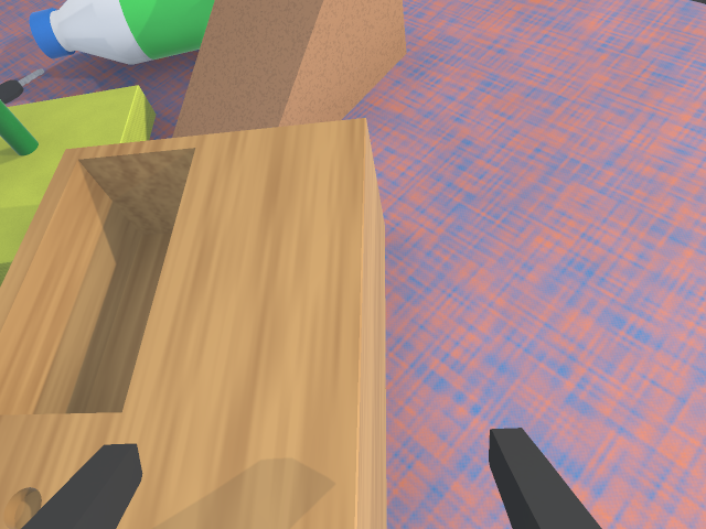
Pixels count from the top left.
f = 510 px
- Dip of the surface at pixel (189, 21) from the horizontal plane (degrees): 86
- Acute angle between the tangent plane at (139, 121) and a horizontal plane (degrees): 90
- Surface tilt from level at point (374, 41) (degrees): 90
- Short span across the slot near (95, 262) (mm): 51
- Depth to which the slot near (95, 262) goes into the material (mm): 53
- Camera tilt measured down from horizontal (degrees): 55
